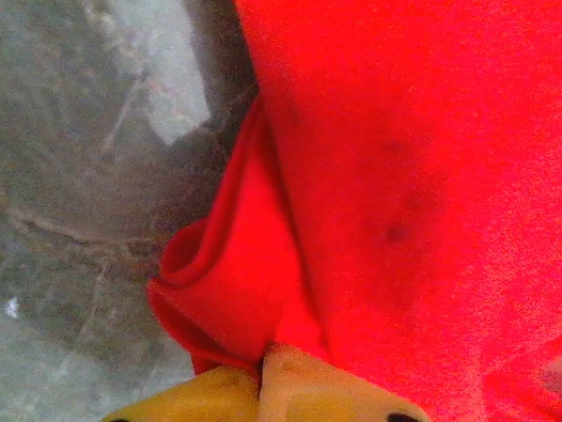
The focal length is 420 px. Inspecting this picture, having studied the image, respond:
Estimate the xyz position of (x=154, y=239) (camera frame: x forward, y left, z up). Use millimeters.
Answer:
(77, 24, -5)

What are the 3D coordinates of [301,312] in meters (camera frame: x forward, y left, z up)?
(0.092, -0.004, -0.022)

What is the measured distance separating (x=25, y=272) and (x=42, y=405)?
0.033 metres

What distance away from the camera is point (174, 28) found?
0.062 m

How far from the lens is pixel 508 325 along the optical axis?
11.6cm

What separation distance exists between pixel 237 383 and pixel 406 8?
0.070m

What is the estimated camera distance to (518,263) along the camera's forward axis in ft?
0.345

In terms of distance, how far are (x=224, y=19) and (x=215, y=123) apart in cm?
1.7

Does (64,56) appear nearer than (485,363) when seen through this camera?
Yes

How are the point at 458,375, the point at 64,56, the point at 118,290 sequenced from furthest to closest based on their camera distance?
the point at 458,375, the point at 118,290, the point at 64,56

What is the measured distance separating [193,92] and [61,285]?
0.135 feet

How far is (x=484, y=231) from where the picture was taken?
0.096 m

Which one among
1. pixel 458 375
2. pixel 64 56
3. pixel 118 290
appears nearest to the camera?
pixel 64 56

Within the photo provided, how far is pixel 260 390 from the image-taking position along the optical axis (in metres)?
0.073

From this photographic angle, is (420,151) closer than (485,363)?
Yes

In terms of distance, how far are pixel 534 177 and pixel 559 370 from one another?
0.381 ft

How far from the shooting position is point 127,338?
8.5 centimetres

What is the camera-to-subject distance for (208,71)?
0.068m

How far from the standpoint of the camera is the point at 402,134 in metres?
0.080

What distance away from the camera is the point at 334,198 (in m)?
0.083

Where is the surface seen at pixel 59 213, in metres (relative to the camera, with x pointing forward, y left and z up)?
(0.066, 0.036, 0.000)

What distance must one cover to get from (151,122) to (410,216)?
0.055 meters

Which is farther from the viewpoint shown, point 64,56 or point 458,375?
point 458,375
